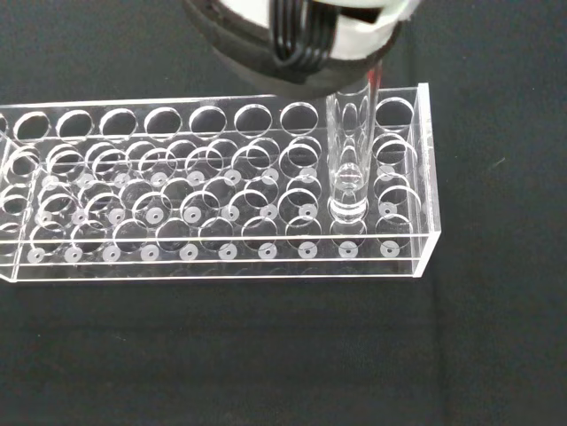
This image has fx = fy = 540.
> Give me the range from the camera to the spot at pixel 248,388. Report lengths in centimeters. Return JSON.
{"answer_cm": 29.6}
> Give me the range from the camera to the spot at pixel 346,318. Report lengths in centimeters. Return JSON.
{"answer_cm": 30.6}
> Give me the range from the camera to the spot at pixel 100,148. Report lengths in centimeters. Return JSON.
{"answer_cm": 35.4}
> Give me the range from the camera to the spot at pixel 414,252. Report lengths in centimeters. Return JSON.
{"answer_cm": 30.0}
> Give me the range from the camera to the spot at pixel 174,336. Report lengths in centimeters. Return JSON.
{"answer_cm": 31.1}
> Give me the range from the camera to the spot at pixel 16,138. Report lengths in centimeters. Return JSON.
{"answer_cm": 35.7}
